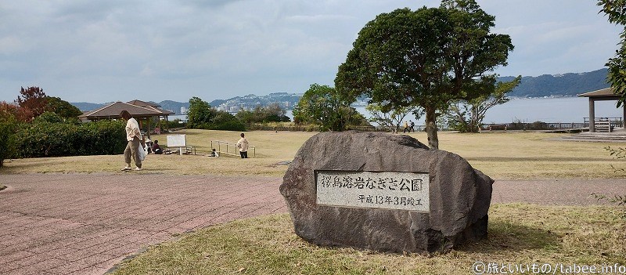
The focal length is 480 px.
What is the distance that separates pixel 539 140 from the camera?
3416 centimetres

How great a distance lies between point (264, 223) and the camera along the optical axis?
287 inches

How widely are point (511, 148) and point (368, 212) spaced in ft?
84.4

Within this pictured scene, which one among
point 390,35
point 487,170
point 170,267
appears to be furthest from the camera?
point 390,35

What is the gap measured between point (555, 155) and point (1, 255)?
77.6ft

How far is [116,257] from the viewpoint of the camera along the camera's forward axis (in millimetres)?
5848

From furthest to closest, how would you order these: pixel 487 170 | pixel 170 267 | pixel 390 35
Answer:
pixel 390 35 → pixel 487 170 → pixel 170 267

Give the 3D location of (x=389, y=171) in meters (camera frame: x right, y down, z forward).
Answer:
(0.90, 0.39, 5.57)

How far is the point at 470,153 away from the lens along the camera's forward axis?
26.3 metres

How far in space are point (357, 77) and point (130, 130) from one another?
1018 cm

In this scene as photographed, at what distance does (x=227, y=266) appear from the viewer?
17.1 feet

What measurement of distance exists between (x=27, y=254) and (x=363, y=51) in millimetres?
16155

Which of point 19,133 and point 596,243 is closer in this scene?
point 596,243

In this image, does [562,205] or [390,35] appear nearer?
[562,205]

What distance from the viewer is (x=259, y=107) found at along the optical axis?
250 ft

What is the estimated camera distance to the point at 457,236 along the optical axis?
5.30 metres

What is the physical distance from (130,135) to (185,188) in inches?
147

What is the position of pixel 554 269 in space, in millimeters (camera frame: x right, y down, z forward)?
(2440, 1329, 4801)

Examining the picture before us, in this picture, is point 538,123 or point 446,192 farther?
point 538,123

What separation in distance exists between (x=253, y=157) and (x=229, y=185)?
13817 millimetres

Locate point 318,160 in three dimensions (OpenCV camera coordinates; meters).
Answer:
(0.07, 0.28, 5.92)

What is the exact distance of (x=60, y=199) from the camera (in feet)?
34.0

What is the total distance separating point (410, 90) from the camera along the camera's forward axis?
787 inches
